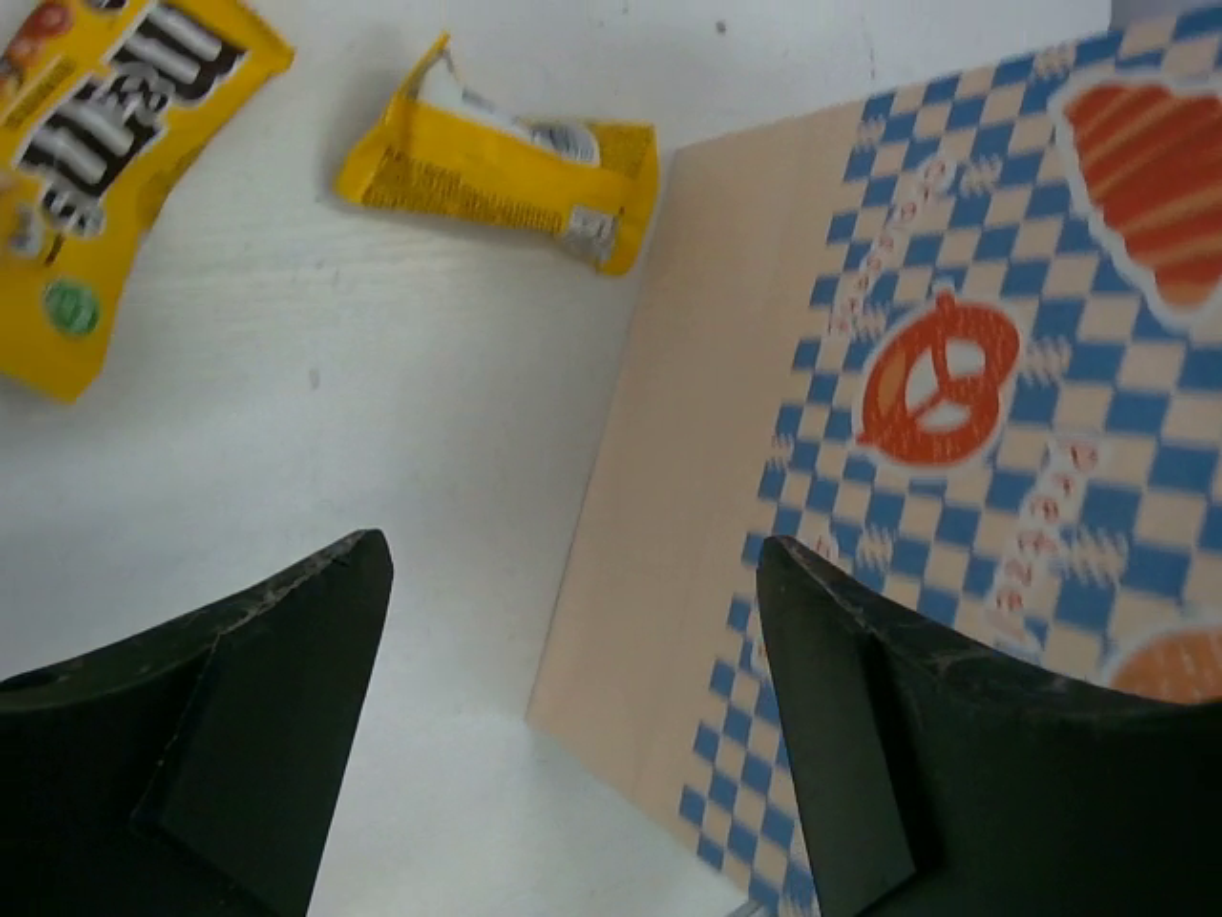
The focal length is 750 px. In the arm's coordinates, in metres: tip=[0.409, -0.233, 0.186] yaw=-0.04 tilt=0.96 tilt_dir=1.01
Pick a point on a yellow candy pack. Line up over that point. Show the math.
Yellow candy pack: pixel (447, 153)
Where the gripper would land: (339, 476)
Error right in the picture ≈ 0.028 m
Error up in the picture ≈ 0.113 m
Picture right, in the arm's axes = (cos(yaw), sin(yaw)) = (cos(-0.04), sin(-0.04)) = (0.999, -0.040)
Picture up, in the arm's axes = (-sin(yaw), cos(yaw)) = (0.040, 0.999)
Move = error right × picture right + error up × picture up = 0.028 × (0.999, -0.040) + 0.113 × (0.040, 0.999) = (0.032, 0.112) m
Target = tip + move = (0.409, -0.233) + (0.032, 0.112) = (0.441, -0.121) m
Distance to move = √(0.032² + 0.112²) = 0.116 m
Lined up to begin with (within 0.02 m)? 0.116 ≥ 0.02, so no
